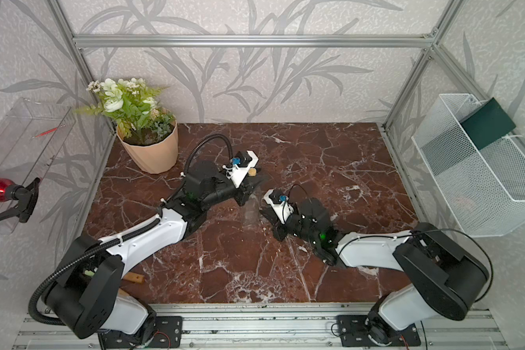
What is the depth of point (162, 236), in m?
0.554
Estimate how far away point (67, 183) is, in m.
0.976
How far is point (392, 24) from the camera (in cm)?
94.7
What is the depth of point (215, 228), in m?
0.943
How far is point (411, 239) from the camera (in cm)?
51.3
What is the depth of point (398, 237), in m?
0.532
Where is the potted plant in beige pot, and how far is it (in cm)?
(148, 134), 103.7 cm
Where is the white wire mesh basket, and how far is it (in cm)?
(499, 192), 61.0 cm
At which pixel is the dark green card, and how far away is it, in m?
(489, 122), 0.743 m
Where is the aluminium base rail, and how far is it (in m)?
(193, 328), 0.766 m
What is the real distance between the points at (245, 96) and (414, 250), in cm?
82.9
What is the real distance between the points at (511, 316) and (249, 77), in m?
1.012
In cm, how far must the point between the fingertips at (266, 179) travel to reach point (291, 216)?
12.2
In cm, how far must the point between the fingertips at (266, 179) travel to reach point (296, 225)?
14.3
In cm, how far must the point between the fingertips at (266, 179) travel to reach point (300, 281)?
32.1
